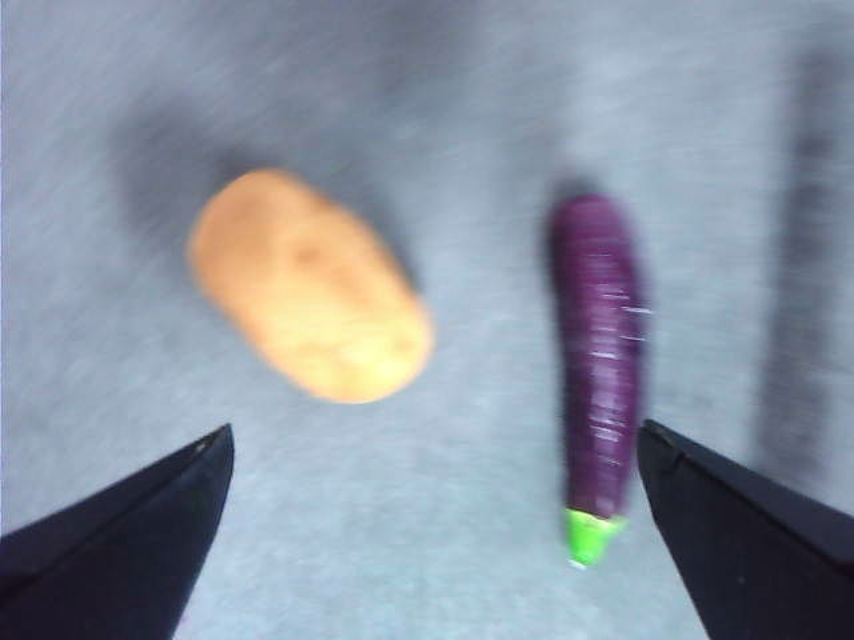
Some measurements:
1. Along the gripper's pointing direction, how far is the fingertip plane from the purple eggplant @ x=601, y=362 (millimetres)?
126
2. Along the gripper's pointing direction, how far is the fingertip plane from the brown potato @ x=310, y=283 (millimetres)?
72
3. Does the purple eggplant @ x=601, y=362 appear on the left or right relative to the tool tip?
right
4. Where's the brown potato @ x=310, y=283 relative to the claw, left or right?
left
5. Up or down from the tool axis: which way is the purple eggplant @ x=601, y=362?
down
